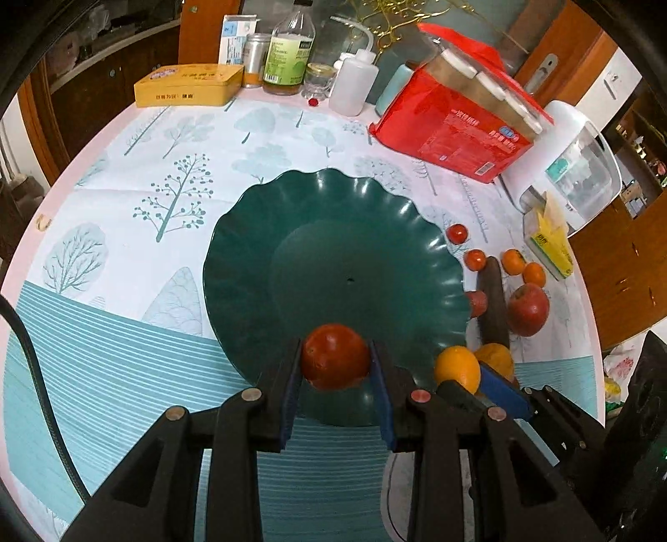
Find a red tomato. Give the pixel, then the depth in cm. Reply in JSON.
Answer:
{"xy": [334, 355], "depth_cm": 10.5}

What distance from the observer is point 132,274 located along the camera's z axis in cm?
17.1

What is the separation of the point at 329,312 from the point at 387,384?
0.123m

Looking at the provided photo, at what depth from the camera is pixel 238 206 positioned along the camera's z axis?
8.01 inches

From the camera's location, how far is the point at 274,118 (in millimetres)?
320

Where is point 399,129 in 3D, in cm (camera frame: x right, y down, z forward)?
(10.1, -22.8, 32.4)

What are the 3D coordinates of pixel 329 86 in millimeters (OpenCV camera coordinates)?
(-5, -353, 363)

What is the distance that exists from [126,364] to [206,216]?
0.495ft

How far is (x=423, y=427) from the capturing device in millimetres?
65

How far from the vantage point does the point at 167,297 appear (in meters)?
0.175

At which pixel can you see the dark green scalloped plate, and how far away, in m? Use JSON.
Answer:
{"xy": [325, 234], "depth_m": 0.239}

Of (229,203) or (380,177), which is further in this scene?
(380,177)

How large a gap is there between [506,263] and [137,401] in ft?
1.480

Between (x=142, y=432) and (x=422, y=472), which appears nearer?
(x=422, y=472)

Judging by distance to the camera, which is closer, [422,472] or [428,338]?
[422,472]

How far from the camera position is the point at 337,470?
0.156 metres

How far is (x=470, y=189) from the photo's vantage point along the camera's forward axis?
1.296 feet

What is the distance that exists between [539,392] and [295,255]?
226 millimetres

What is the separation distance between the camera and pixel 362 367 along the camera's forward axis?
0.361ft
